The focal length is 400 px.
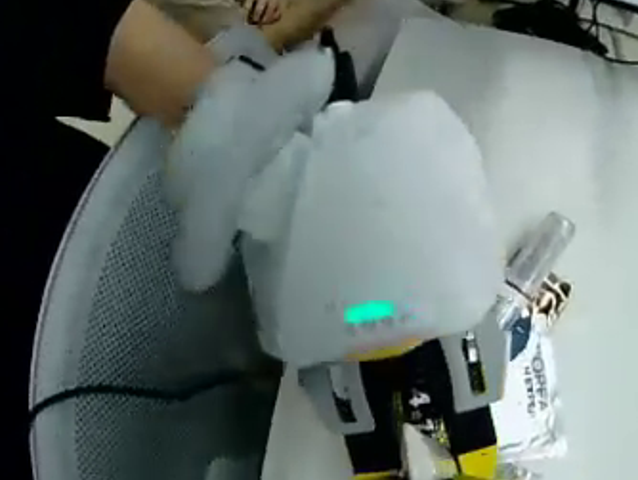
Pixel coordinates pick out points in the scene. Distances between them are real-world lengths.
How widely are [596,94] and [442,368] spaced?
42.6 centimetres

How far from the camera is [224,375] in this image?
0.319m

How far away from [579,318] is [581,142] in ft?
0.650

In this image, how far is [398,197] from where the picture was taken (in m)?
0.082

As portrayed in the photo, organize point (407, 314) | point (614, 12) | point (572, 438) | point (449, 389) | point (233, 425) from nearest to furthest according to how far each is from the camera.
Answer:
point (407, 314) < point (449, 389) < point (572, 438) < point (233, 425) < point (614, 12)

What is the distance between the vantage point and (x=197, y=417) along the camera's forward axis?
11.48 inches

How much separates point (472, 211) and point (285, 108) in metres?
0.048

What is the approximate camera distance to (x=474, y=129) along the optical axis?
384 millimetres

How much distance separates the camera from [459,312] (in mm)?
80

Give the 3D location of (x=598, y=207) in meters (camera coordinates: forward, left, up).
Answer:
(0.317, -0.263, 0.040)

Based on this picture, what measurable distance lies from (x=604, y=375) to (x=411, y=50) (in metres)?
0.423

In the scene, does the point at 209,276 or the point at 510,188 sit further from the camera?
the point at 510,188

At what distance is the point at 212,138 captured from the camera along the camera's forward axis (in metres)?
0.077

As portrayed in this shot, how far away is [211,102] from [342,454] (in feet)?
0.924

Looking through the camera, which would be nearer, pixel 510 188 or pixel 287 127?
pixel 287 127

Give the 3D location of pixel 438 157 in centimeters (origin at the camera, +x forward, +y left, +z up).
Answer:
(9.0, -2.7, 2.0)

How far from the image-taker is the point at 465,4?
1.573 m

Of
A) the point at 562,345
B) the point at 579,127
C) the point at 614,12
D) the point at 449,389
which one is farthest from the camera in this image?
the point at 614,12

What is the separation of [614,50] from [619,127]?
1598 mm

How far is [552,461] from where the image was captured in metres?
0.237

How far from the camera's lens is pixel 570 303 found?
28.8 cm

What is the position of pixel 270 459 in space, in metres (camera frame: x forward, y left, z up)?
(0.292, 0.049, -0.173)

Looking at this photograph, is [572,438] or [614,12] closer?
[572,438]
